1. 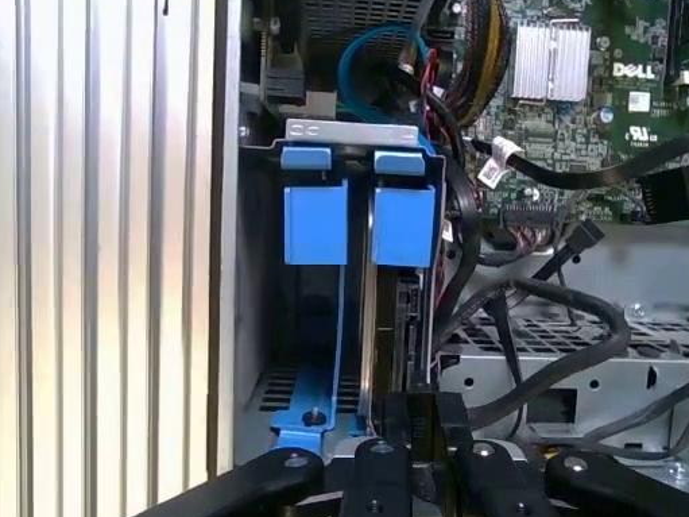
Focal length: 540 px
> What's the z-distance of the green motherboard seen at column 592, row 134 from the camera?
31.0 cm
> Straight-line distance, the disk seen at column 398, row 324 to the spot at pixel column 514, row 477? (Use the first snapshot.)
9.0 cm
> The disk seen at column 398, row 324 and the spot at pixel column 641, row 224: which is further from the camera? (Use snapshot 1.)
the spot at pixel column 641, row 224
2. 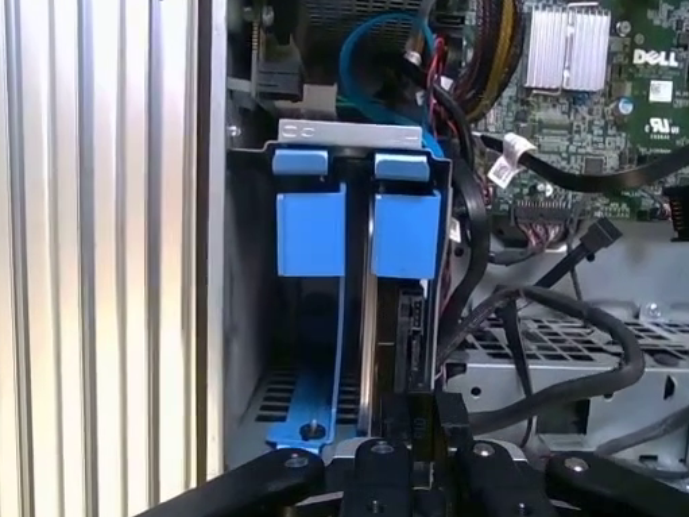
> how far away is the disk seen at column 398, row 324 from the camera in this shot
17.6 cm
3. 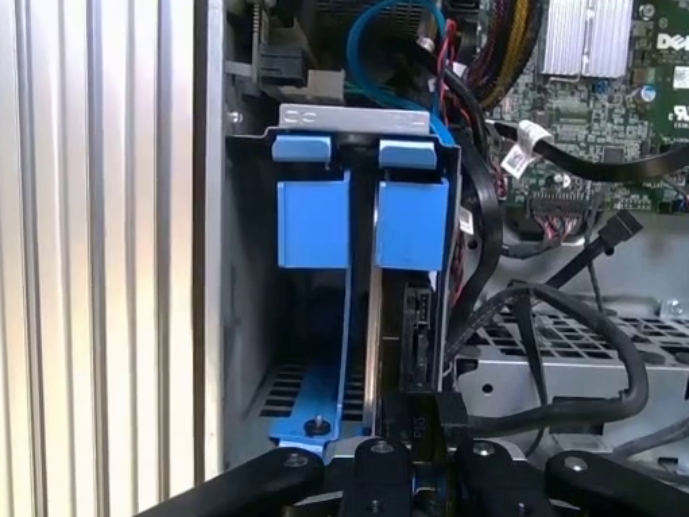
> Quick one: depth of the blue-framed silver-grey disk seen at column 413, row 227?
15.9 cm
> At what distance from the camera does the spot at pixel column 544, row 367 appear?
22.2 cm
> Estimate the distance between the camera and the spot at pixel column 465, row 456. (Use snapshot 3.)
11.4 cm
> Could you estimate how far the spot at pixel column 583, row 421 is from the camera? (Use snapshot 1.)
24.8 cm
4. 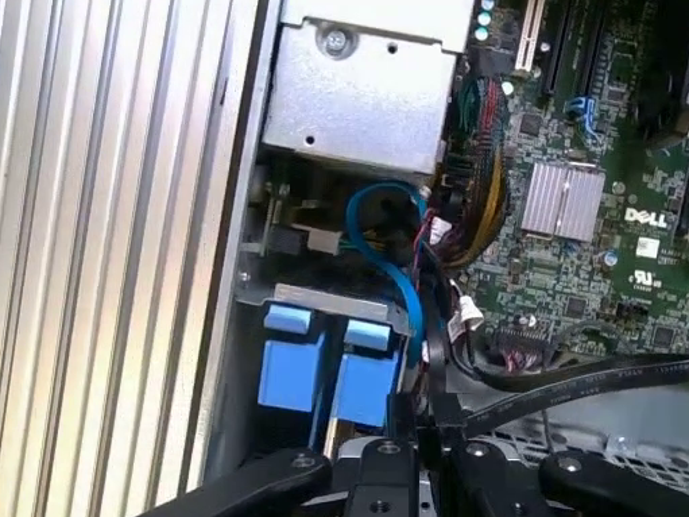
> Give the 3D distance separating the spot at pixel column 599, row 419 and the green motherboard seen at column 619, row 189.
15.2 cm
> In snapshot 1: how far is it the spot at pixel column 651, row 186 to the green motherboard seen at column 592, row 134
19.1 cm
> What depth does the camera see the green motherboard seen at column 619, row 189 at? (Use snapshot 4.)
31.4 cm
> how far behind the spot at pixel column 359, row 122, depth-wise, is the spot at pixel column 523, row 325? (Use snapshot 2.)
5.9 cm
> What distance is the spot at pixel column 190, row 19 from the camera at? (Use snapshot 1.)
32.4 cm
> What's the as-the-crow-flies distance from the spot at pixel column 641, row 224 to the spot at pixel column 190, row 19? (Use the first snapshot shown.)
30.2 cm
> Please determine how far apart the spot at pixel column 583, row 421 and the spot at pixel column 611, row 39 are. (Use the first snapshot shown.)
21.9 cm
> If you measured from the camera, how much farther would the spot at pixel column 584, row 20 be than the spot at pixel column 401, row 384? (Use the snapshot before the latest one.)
9.3 cm
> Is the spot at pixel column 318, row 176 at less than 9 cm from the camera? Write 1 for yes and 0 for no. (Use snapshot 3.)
0
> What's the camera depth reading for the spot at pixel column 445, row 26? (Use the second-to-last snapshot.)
19.5 cm
